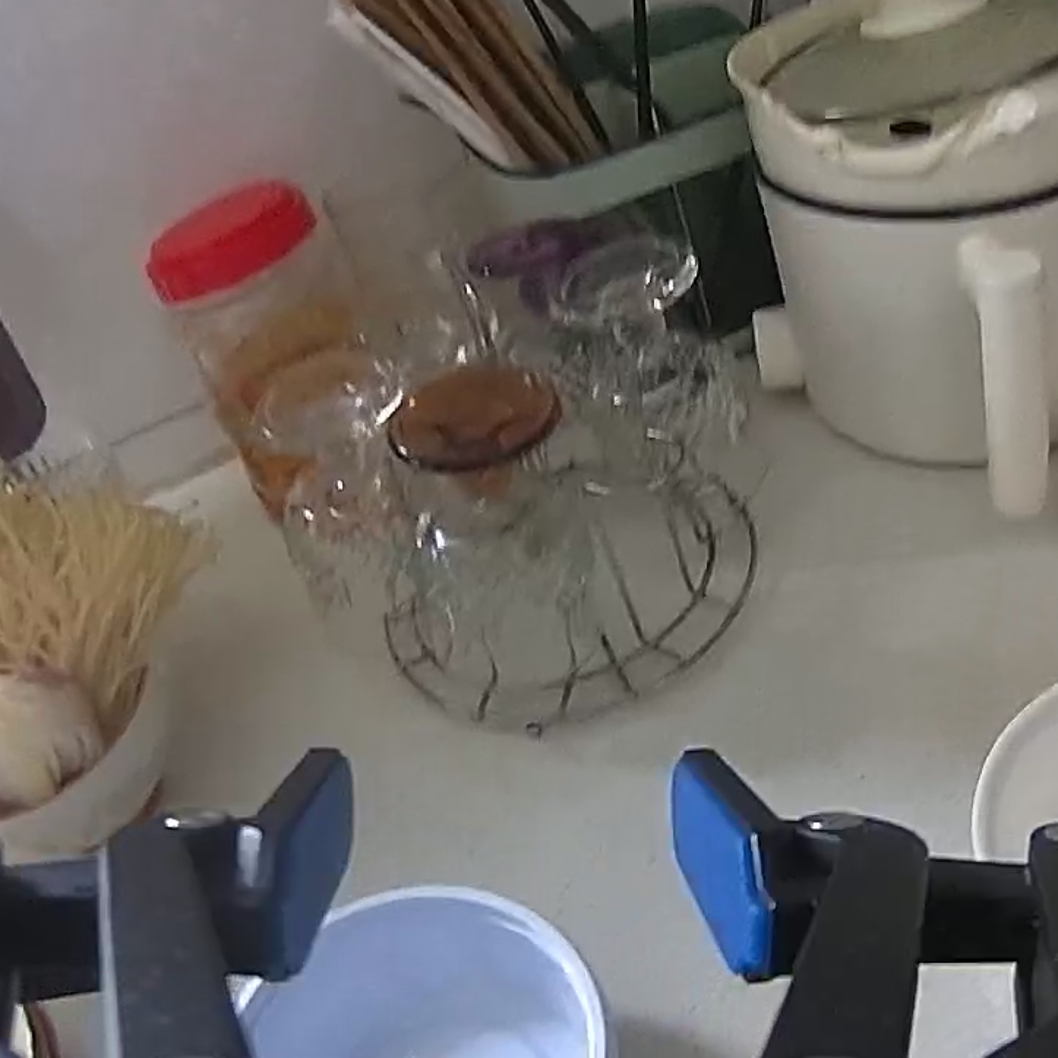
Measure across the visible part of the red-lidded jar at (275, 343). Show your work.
Real size ≈ 8.7 cm
Opposite edges: (205, 379), (355, 304)
Apparent size = √((355 − 205)² + (379 − 304)²) = 168 px
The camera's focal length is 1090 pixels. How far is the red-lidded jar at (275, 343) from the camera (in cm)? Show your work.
Distance = focal length × real size ÷ apparent size = 1090 × 8.7 ÷ 168 = 56.4 cm
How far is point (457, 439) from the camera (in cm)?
35.6
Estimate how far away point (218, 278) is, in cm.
51.2
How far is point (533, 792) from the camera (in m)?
0.40
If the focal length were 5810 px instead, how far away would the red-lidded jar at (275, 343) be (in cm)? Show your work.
Distance = focal length × real size ÷ apparent size = 5810 × 8.7 ÷ 168 = 300.9 cm
